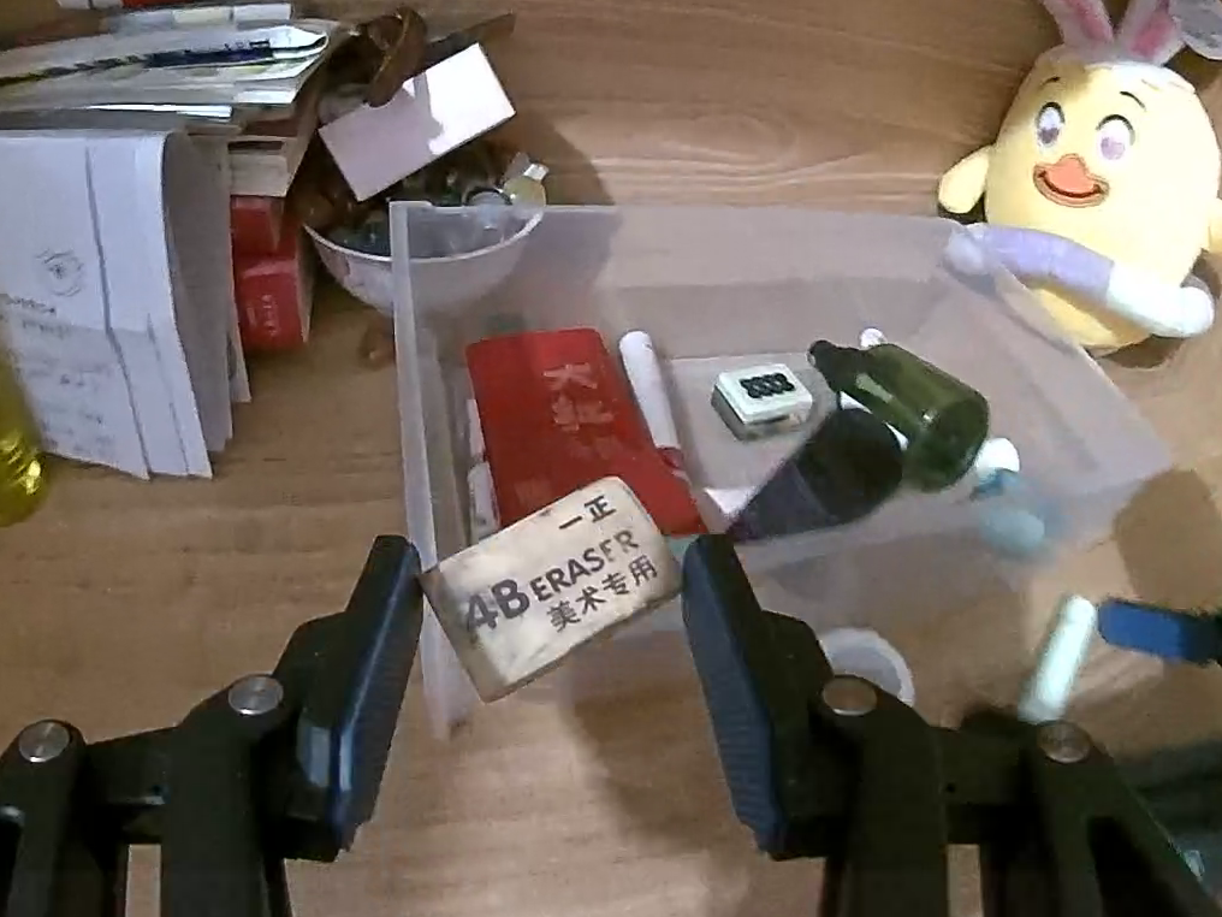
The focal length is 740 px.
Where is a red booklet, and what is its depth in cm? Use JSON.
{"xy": [552, 397], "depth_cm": 26.7}
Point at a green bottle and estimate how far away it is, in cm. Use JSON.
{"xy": [939, 419], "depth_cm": 23.4}
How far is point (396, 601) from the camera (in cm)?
9.6
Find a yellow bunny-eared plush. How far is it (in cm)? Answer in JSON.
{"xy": [1107, 158], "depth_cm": 29.7}
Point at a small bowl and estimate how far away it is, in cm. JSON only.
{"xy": [458, 278], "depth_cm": 27.9}
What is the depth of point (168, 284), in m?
0.19
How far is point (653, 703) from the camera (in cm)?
20.1
